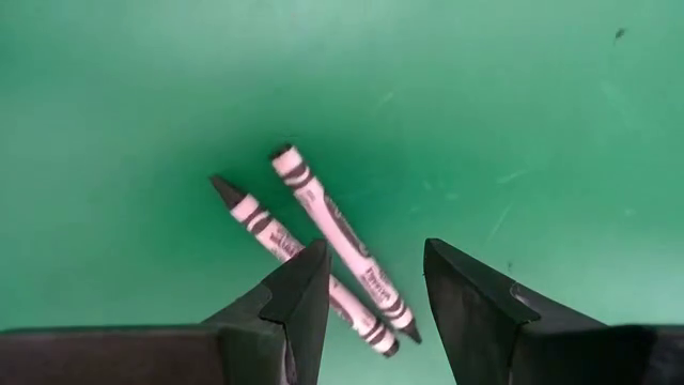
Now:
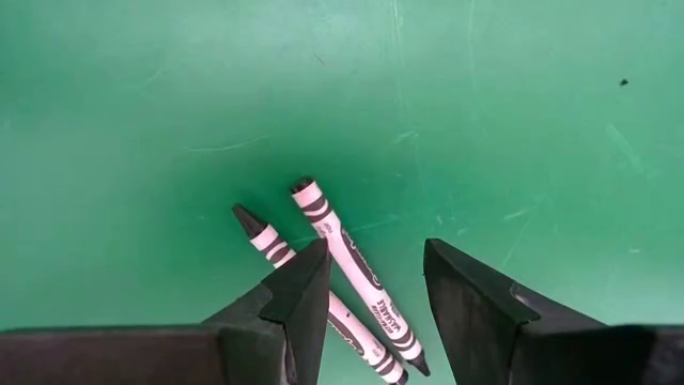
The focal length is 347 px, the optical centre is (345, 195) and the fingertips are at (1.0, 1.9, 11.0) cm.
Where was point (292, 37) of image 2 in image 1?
out of view
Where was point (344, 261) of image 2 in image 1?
[329, 231]
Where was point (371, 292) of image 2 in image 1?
[359, 261]
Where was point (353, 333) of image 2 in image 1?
[341, 303]
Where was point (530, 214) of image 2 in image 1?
[520, 179]
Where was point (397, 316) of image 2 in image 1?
[386, 283]
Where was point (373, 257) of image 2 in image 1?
[359, 225]
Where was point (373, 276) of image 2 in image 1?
[360, 244]
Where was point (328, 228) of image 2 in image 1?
[311, 196]
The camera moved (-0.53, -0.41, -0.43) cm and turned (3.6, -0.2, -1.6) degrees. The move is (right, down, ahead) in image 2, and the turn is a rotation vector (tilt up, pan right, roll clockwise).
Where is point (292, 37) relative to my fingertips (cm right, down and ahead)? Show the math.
In image 1: out of view, so can't triangulate
Estimated depth ≈ 10.7 cm
Right of the camera = (x - centre x) * depth / focal length = (292 - 345) * 10.7 / 347 = -1.6 cm
Down from the camera = (y - centre y) * depth / focal length = (37 - 195) * 10.7 / 347 = -4.9 cm
Offset = (right, down, depth) - fingertips = (-1.6, -4.9, 10.7) - (1.0, 1.9, 11.0) = (-2.6, -6.8, -0.3) cm
Between the fingers? no
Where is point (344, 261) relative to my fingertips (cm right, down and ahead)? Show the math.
In image 1: (329, 231)
Lens distortion: small
Corrected for the turn = (329, 231) rotated by (-3.6, 0.2, 1.6) degrees = (329, 253)
Disparity in x = 329 - 344 = -15 px
Pixels from centre = 329 - 345 = -16 px
Depth = (focal length * move right - pixels from centre * move ahead) / disparity = (347 * (-0.53) - (-16) * (-0.43)) / (-15) = (-183.91 - 6.88) / (-15) = -190.79 / (-15) = 12.7 cm
Right of the camera = (x - centre x) * depth / focal length = (344 - 345) * 12.7 / 347 = 0.0 cm
Down from the camera = (y - centre y) * depth / focal length = (261 - 195) * 12.7 / 347 = 2.4 cm
Offset = (right, down, depth) - fingertips = (0.0, 2.4, 12.7) - (1.0, 1.9, 11.0) = (-1.0, 0.5, 1.7) cm
Between the fingers? maybe
